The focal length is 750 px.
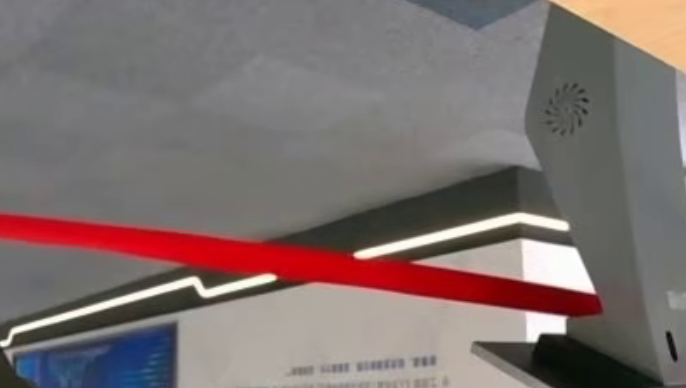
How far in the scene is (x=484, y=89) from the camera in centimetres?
265.5

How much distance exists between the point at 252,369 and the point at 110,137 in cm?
227.7

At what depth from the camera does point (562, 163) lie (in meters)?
1.308

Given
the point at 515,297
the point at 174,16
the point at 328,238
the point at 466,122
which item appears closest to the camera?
the point at 515,297

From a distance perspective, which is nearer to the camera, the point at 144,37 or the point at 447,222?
the point at 144,37

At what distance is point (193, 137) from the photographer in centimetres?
312.3

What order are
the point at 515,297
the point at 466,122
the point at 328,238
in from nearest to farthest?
the point at 515,297, the point at 466,122, the point at 328,238

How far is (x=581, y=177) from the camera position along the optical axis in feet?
4.166

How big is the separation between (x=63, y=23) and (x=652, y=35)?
206.2cm

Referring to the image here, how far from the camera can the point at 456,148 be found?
3.300 m

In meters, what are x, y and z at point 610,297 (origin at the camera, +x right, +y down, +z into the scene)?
(0.446, 0.170, 1.185)

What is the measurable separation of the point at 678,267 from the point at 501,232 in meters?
2.367

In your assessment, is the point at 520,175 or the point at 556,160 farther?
the point at 520,175

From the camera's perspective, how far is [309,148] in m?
3.270

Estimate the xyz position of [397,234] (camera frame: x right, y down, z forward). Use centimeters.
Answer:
(30.9, 22.6, 407.0)

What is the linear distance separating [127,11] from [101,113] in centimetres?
79.8

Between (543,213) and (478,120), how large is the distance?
896mm

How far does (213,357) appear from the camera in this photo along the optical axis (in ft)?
17.295

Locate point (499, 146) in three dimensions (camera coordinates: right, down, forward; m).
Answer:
(0.701, -0.209, 3.284)

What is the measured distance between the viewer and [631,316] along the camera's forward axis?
1.146m

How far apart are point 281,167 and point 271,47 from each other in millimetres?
1186

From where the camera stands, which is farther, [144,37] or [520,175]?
[520,175]

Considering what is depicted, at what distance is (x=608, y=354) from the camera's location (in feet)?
3.826
